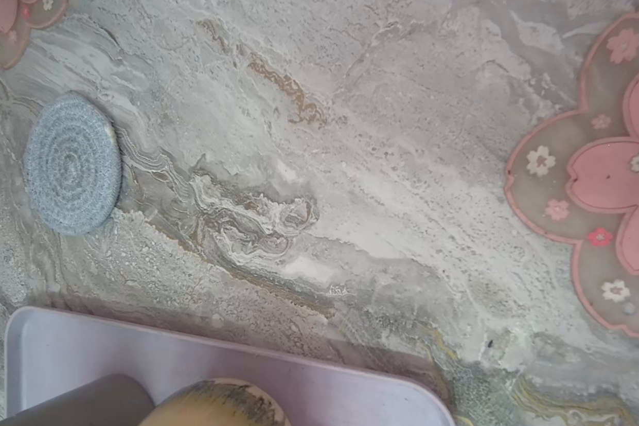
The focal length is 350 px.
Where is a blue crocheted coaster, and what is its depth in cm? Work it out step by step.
Pixel: (71, 164)
Endpoints: (63, 94), (80, 234)
Span in pixels = sqrt((80 - 63)^2 + (234 - 94)^2) = 141 px
True span: about 11.1 cm
Depth = focal length * true span / span in pixels = 350 * 11.1 / 141 = 27.6 cm
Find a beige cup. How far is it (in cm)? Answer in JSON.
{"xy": [243, 425], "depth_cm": 18.5}
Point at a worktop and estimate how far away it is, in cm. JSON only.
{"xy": [297, 169], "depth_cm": 23.6}
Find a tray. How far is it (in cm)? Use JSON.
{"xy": [349, 399], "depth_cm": 22.9}
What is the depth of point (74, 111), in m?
0.287
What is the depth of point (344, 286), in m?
0.230
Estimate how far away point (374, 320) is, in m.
0.225
